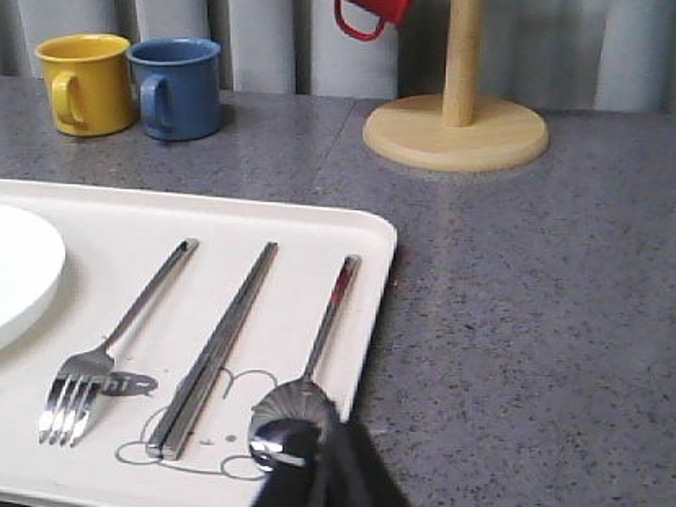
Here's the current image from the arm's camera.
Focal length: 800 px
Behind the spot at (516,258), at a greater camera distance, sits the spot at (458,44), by 132 millimeters.
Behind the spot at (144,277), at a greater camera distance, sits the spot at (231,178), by 127 millimeters.
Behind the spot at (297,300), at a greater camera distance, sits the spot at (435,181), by 143 millimeters.
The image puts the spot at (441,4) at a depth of 729 millimeters.
